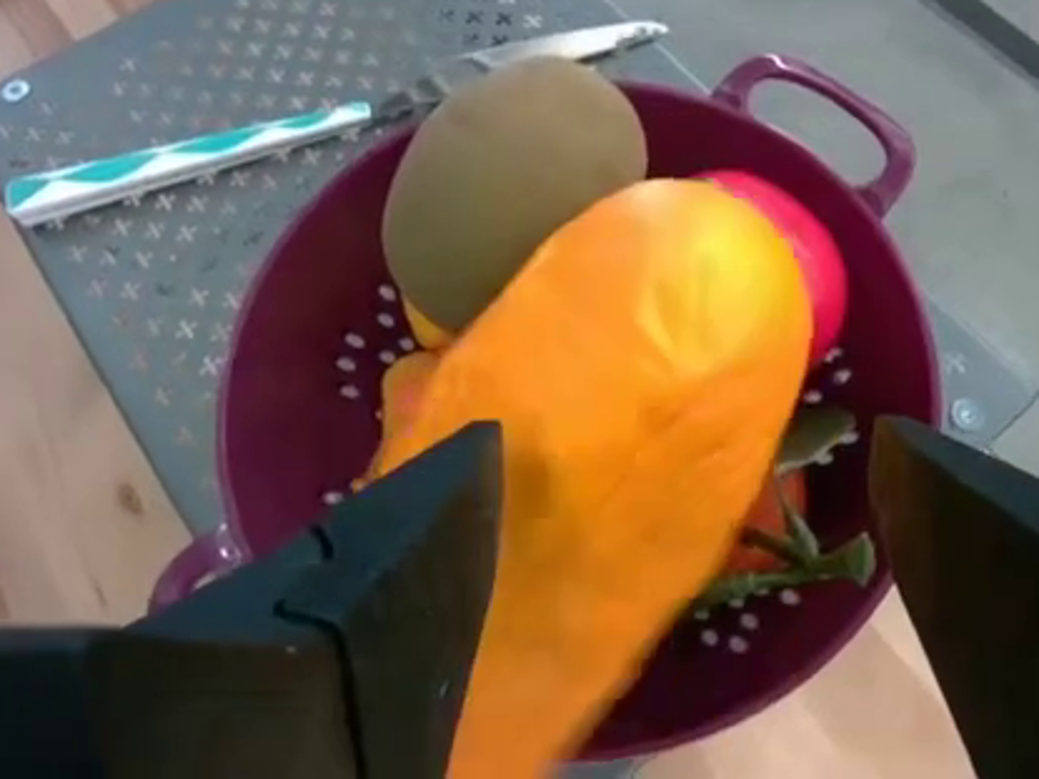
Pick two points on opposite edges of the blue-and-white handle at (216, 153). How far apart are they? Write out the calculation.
True size ≈ 11.8 cm
Opposite edges: (6, 206), (370, 115)
Size in the image = sqrt((370 - 6)^2 + (206 - 115)^2) = 375 px
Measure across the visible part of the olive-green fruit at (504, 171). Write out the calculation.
True size ≈ 6.2 cm
Opposite edges: (389, 269), (609, 83)
Size in the image = sqrt((609 - 389)^2 + (269 - 83)^2) = 288 px
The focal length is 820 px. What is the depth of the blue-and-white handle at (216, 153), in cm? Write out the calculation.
Depth = focal length * true size / size in the image = 820 * 11.8 / 375 = 25.8 cm
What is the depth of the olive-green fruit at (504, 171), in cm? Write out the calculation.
Depth = focal length * true size / size in the image = 820 * 6.2 / 288 = 17.7 cm
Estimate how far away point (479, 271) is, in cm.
16.0
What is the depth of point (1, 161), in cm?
28.0
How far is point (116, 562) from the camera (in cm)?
35.7
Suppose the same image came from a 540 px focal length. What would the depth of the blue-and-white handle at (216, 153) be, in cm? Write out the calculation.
Depth = focal length * true size / size in the image = 540 * 11.8 / 375 = 17.0 cm
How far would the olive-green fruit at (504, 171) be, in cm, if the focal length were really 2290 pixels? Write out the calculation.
Depth = focal length * true size / size in the image = 2290 * 6.2 / 288 = 49.3 cm
